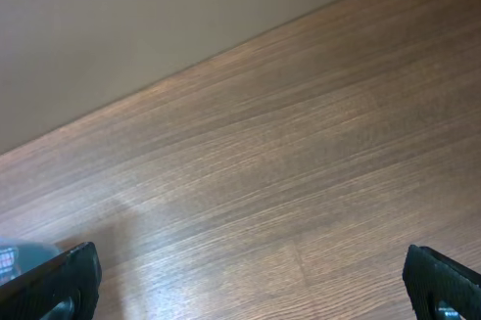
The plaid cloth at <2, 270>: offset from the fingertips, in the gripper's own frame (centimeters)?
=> left 26.7 cm; down 18.5 cm; forward 16.7 cm
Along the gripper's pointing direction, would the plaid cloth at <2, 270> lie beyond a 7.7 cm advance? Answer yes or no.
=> yes
